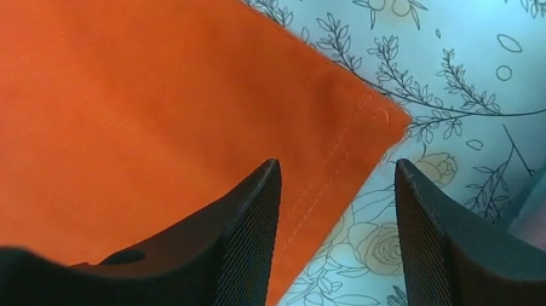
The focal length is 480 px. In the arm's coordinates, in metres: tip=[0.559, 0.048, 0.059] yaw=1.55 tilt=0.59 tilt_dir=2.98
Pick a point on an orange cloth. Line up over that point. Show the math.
Orange cloth: pixel (120, 91)
Going straight down, the gripper lands at: (328, 134)
Offset right in the image ≈ -0.074 m
Offset up in the image ≈ 0.018 m
Image right, in the arm's axes = (cos(yaw), sin(yaw)) = (cos(1.55), sin(1.55)) = (0.021, 1.000)
Image up, in the arm's axes = (-sin(yaw), cos(yaw)) = (-1.000, 0.021)
Move = offset right × image right + offset up × image up = -0.074 × (0.021, 1.000) + 0.018 × (-1.000, 0.021) = (-0.020, -0.074) m
New position = tip + move = (0.559, 0.048) + (-0.020, -0.074) = (0.539, -0.026) m
Length of the move = √((-0.020)² + (-0.074)²) = 0.077 m
Lined up before moving (within 0.02 m)? 0.077 ≥ 0.02, so no
